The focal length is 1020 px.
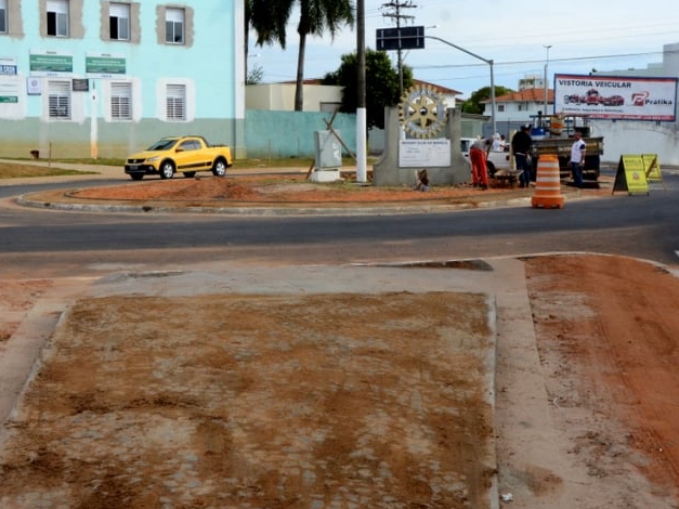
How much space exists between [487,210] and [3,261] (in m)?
12.4

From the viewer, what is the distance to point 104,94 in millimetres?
47538

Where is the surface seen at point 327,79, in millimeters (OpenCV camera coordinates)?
(-902, -13269, 77187)

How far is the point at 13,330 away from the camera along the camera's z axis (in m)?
8.80

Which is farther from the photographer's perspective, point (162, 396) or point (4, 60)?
point (4, 60)

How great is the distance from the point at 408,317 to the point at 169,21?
4295 centimetres

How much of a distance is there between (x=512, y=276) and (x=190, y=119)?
40.2m

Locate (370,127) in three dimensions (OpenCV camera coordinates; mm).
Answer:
(2240, -9069, 72532)

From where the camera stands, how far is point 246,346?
7758 millimetres

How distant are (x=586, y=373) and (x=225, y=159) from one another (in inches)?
1266

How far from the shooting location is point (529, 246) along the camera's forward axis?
16.2 m

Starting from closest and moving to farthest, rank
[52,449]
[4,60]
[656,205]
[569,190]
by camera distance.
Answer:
1. [52,449]
2. [656,205]
3. [569,190]
4. [4,60]

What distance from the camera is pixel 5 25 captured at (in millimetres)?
44535

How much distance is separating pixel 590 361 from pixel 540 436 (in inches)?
77.4

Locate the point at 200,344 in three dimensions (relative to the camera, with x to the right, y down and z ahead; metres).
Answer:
(-1.05, 0.69, 7.77)

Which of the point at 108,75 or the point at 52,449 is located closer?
the point at 52,449

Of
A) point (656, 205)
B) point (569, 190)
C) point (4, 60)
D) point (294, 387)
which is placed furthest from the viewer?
point (4, 60)

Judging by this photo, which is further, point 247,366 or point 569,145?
point 569,145

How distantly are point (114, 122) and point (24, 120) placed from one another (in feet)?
14.1

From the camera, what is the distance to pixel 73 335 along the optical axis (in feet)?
26.4

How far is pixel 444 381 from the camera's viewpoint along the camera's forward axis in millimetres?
7160

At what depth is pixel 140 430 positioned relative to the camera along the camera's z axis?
5.96 meters

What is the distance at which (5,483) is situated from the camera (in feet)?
17.2
